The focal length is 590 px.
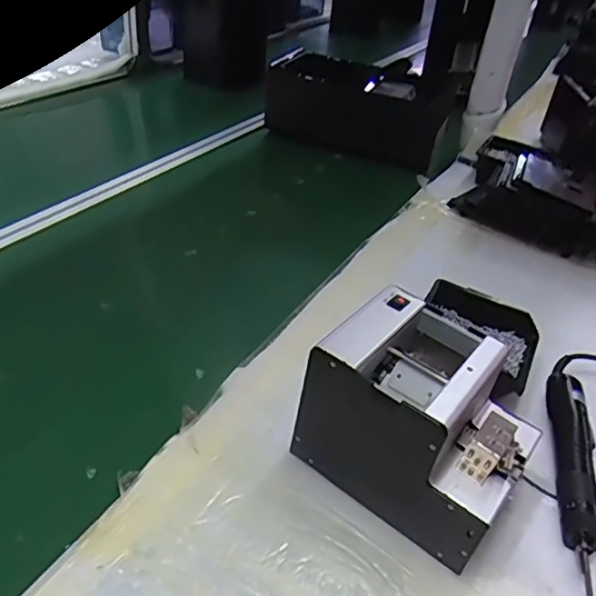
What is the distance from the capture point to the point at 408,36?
7.416 feet

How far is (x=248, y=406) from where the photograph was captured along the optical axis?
60.3cm

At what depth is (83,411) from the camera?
2.391 feet

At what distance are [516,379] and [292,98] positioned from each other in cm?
77.8

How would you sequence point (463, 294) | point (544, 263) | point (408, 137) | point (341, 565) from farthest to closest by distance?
point (408, 137)
point (544, 263)
point (463, 294)
point (341, 565)

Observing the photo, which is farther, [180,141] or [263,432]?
[180,141]

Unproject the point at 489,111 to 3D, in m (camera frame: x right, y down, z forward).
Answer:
(0.364, -0.355, 1.120)

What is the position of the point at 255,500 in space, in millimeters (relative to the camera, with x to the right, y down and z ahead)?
(-37, 176, 513)

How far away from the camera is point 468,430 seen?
0.52 meters

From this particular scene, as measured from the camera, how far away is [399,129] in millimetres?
1169

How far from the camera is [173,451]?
54.4cm

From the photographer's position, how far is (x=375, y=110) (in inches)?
45.29

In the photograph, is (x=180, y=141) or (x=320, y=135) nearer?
(x=320, y=135)

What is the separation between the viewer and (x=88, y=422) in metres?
0.73

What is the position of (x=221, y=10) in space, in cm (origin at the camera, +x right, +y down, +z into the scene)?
(-18.9, -70.9, 145.2)

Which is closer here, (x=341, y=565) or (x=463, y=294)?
(x=341, y=565)

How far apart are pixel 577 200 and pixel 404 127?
1.349ft

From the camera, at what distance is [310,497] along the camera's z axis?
20.60 inches

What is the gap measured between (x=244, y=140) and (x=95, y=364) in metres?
0.67

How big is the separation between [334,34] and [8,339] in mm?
1870

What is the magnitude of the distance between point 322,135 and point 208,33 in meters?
0.53

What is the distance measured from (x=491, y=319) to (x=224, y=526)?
0.40 m

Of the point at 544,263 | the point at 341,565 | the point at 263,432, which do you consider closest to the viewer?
the point at 341,565
